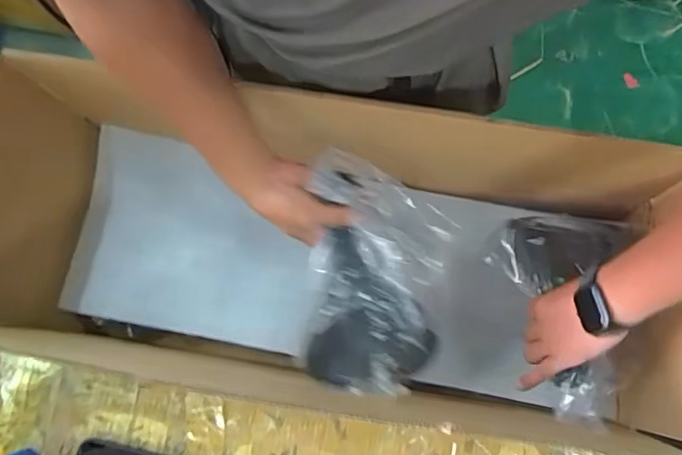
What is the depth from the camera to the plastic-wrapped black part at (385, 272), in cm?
60.4
